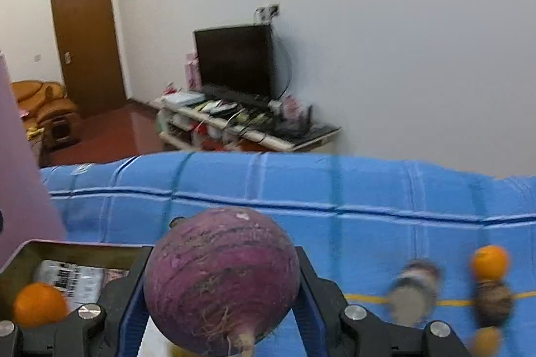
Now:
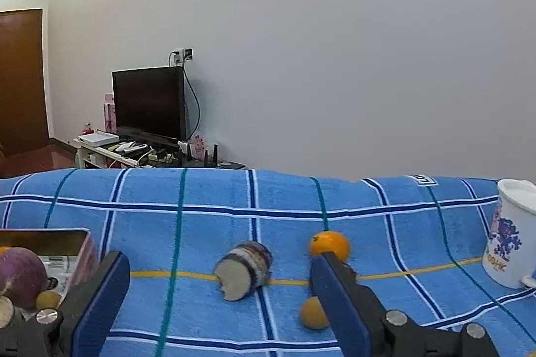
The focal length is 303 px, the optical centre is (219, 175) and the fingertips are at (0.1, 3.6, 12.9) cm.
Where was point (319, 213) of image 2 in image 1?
[476, 219]
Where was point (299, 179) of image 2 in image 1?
[452, 175]
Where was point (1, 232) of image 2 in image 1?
[107, 247]
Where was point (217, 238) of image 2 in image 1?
[378, 248]
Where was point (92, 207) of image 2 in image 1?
[223, 206]
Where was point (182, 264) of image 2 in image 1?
[346, 283]
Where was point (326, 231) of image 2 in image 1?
[488, 244]
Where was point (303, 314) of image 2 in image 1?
[477, 344]
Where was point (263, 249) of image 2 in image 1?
[436, 269]
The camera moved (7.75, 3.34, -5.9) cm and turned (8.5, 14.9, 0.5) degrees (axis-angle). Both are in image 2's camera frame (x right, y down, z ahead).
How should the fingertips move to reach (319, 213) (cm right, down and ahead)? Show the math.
In image 1: (476, 219)
Lens distortion: too large to triangulate
Estimated depth: about 31.4 cm
Right of the camera: about 10.8 cm
Down from the camera: about 4.1 cm
From the fingertips = (right, down, depth) - fingertips = (10.8, 4.1, 31.4) - (0.1, 3.6, 12.9) = (10.7, 0.5, 18.5) cm
Would the fingertips close on that exact spot? no
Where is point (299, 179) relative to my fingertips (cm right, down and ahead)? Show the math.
In image 1: (452, 175)
Lens distortion: too large to triangulate
Estimated depth: about 34.5 cm
Right of the camera: about 9.4 cm
Down from the camera: about 0.5 cm
From the fingertips = (right, down, depth) - fingertips = (9.4, 0.5, 34.5) - (0.1, 3.6, 12.9) = (9.3, -3.1, 21.6) cm
Would the fingertips close on that exact spot? no
